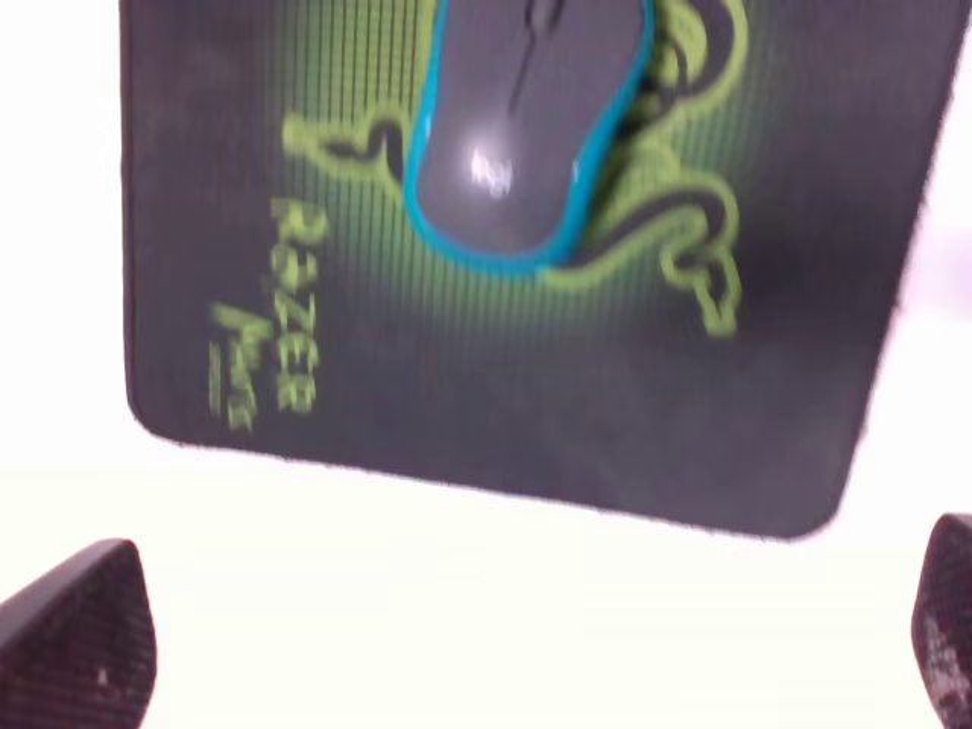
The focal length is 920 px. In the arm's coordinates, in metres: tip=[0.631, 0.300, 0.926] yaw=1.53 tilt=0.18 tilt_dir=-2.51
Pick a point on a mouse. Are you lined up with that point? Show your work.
Mouse: pixel (532, 79)
Spot straight below the gripper: (566, 320)
Gap right in the picture ≈ -0.008 m
Gap up in the picture ≈ 0.072 m
Picture right, in the arm's axes = (cos(yaw), sin(yaw)) = (cos(1.53), sin(1.53)) = (0.041, 0.999)
Picture up, in the arm's axes = (-sin(yaw), cos(yaw)) = (-0.999, 0.041)
Move = gap right × picture right + gap up × picture up = -0.008 × (0.041, 0.999) + 0.072 × (-0.999, 0.041) = (-0.072, -0.005) m
New position = tip + move = (0.631, 0.300) + (-0.072, -0.005) = (0.559, 0.295) m
Distance to move = √((-0.072)² + (-0.005)²) = 0.072 m
Lined up (within 0.02 m)? 0.072 ≥ 0.02, so no
